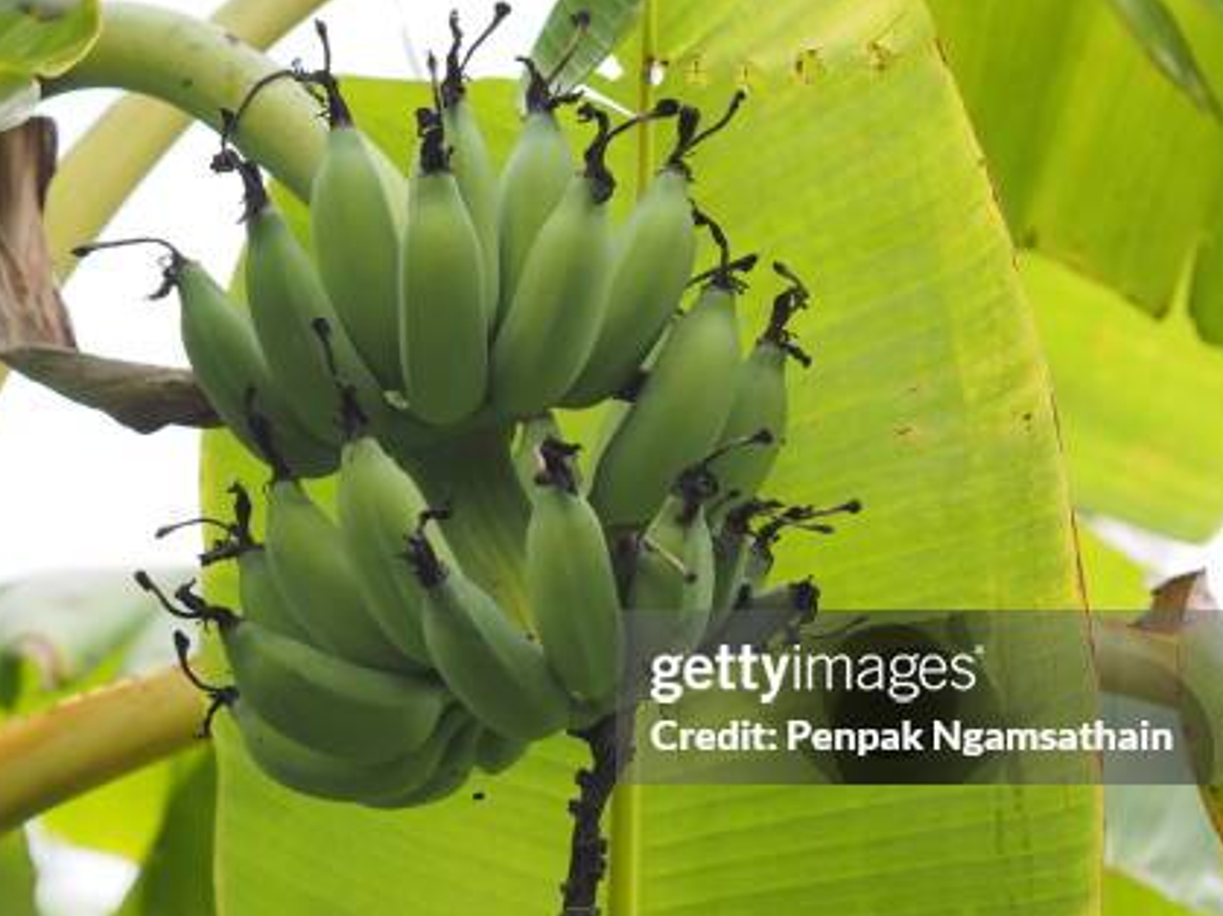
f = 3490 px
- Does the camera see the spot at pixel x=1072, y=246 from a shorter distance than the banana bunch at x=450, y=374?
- No.
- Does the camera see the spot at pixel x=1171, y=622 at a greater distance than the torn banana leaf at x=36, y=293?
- Yes.
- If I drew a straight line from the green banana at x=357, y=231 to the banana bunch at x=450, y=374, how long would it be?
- ~7.2 centimeters
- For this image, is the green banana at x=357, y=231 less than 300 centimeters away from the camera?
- Yes.
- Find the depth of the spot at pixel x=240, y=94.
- Close to 152.6 centimeters.
